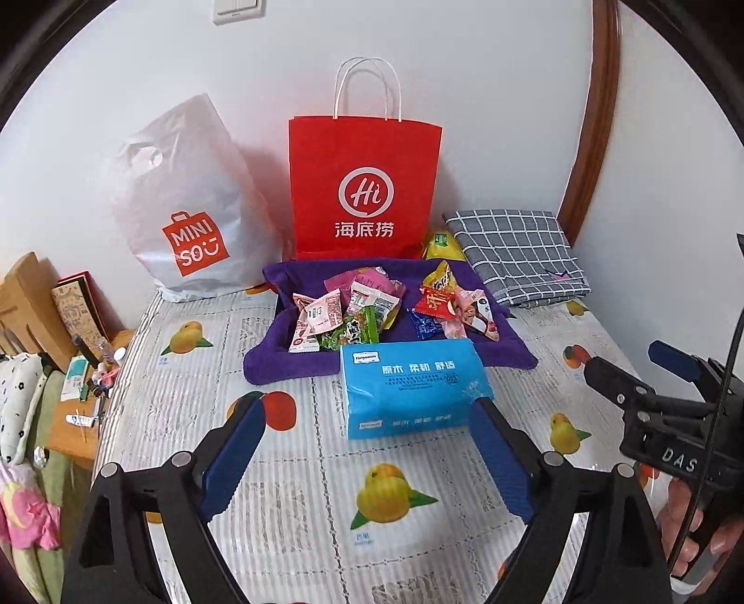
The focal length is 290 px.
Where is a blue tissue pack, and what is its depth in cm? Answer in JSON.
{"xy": [399, 386], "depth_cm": 27.0}
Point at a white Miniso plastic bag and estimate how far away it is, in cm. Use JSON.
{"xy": [189, 210], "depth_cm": 31.8}
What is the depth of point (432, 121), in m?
0.430
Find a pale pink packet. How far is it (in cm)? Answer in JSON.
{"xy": [324, 311], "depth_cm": 35.0}
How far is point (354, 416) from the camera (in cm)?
25.4
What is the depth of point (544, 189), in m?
0.560
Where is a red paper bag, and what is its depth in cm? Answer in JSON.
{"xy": [362, 177], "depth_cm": 38.4}
